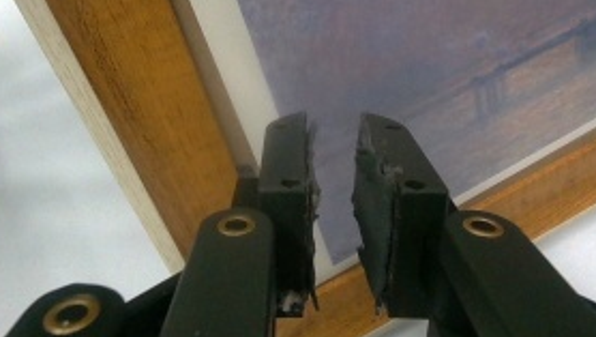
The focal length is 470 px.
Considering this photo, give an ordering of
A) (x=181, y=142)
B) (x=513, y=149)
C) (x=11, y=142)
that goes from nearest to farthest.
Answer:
(x=181, y=142) → (x=513, y=149) → (x=11, y=142)

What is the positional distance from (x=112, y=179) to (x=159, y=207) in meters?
0.159

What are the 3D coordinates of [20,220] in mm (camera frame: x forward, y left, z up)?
(226, 136, -25)

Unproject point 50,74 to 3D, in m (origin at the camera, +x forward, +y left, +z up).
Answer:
(0.280, 0.154, 0.058)

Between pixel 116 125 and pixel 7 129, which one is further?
pixel 7 129

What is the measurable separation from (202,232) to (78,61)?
1.39 inches

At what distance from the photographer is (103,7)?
7.4cm

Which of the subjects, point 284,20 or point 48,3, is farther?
point 284,20

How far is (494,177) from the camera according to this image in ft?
0.569

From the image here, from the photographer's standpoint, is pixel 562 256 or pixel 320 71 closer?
pixel 320 71

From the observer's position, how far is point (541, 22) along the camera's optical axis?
14.6 centimetres

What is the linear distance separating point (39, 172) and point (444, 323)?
0.229m

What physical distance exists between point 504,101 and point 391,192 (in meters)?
0.098

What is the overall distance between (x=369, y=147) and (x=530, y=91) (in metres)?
0.096

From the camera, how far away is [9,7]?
0.321 m

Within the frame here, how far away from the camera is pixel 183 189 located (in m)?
0.093

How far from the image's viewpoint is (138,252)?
21.2 cm

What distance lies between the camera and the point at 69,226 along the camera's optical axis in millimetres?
222

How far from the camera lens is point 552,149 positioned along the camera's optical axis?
17.7 cm

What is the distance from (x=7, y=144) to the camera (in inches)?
9.92

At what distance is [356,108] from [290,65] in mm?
29

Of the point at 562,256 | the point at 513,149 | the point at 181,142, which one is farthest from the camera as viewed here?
the point at 562,256

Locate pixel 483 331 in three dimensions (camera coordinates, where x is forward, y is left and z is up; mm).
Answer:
(58, -22, -20)
